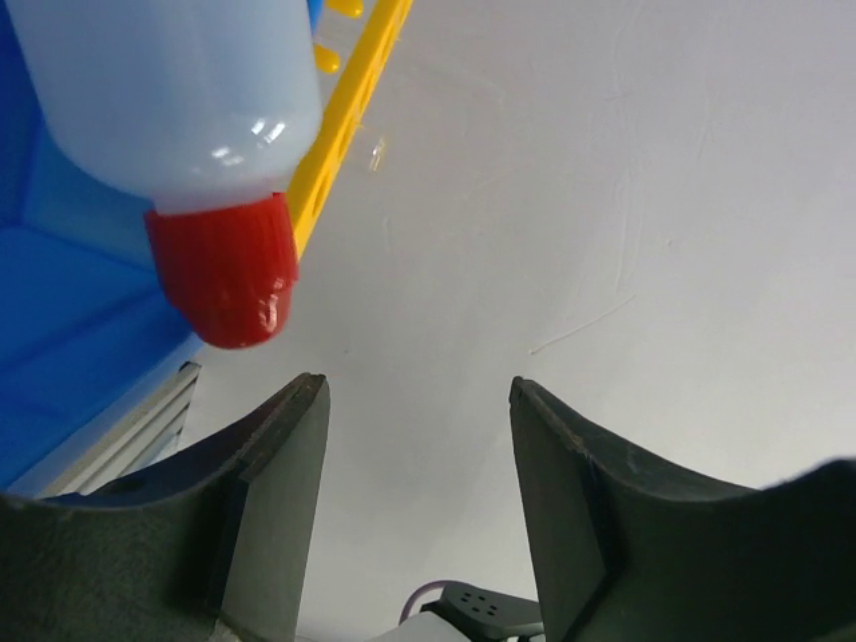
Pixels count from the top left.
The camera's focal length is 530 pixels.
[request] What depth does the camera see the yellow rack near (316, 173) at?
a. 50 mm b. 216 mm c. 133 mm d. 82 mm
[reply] b
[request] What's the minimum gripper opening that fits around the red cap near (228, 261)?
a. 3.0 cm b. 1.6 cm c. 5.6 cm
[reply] a
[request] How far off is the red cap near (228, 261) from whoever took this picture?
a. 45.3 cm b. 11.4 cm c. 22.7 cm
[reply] b
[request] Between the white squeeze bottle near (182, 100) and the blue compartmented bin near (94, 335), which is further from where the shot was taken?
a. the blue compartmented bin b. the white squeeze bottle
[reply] a
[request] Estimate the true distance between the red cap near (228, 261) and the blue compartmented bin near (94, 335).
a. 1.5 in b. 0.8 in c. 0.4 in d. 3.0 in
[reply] a
